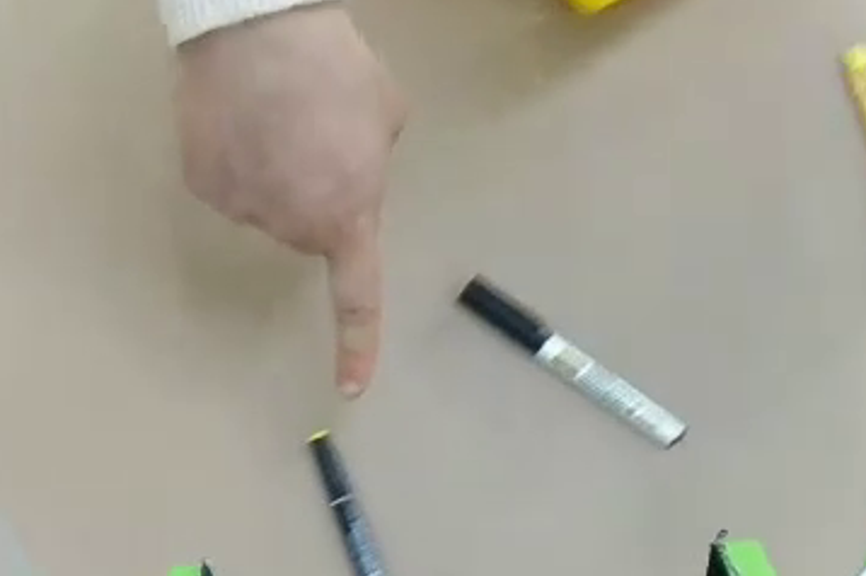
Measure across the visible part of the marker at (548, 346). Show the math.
Physical size ≈ 13.7 cm
Opposite edges: (465, 286), (676, 440)
Size in the image = √((676 - 465)² + (440 - 286)²) = 261 px
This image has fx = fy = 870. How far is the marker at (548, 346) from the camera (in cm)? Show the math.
Depth = focal length · physical size / size in the image = 870 · 13.7 / 261 = 45.7 cm
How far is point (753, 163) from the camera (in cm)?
51.7
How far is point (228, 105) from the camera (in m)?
0.312
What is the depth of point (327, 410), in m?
0.429
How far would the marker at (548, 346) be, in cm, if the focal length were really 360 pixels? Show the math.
Depth = focal length · physical size / size in the image = 360 · 13.7 / 261 = 18.9 cm
